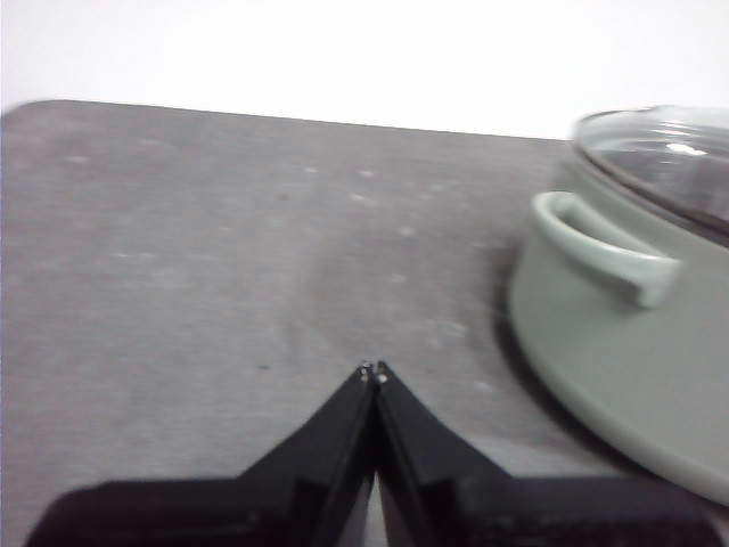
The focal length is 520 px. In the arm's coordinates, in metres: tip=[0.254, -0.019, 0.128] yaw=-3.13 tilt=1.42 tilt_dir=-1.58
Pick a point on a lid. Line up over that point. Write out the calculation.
Lid: at (664, 153)
Where the gripper would land: below the image
Offset right in the image ≈ 0.197 m
Offset up in the image ≈ 0.241 m
Image right, in the arm's axes = (cos(yaw), sin(yaw)) = (cos(-3.13), sin(-3.13)) = (-1.000, -0.012)
Image up, in the arm's axes = (-sin(yaw), cos(yaw)) = (0.012, -1.000)
Move = offset right × image right + offset up × image up = 0.197 × (-1.000, -0.012) + 0.241 × (0.012, -1.000) = (-0.194, -0.243) m
New position = tip + move = (0.254, -0.019) + (-0.194, -0.243) = (0.060, -0.262) m
Length of the move = √((-0.194)² + (-0.243)²) = 0.311 m
Already lined up (within 0.02 m)? 0.311 ≥ 0.02, so no
